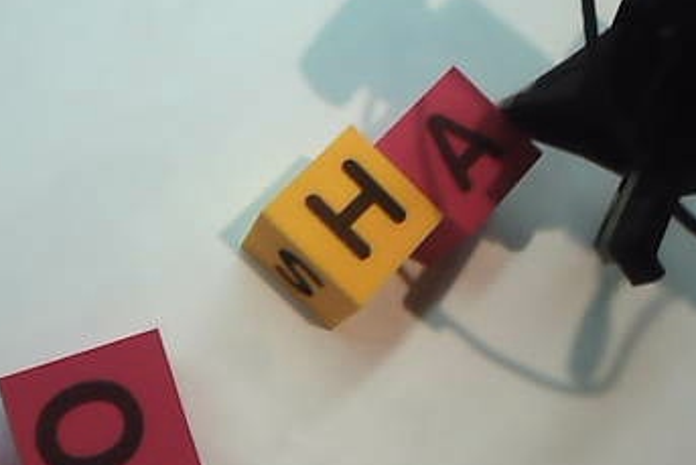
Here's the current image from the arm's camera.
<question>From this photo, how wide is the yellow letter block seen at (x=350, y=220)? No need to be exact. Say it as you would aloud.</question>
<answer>five centimetres</answer>
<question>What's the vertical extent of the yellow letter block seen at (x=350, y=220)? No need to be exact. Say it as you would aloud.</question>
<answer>six centimetres</answer>
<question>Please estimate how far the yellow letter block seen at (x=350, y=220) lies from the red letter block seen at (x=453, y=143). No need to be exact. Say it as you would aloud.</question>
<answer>six centimetres</answer>
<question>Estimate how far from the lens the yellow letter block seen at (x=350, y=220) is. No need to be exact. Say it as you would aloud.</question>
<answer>thirty-three centimetres</answer>
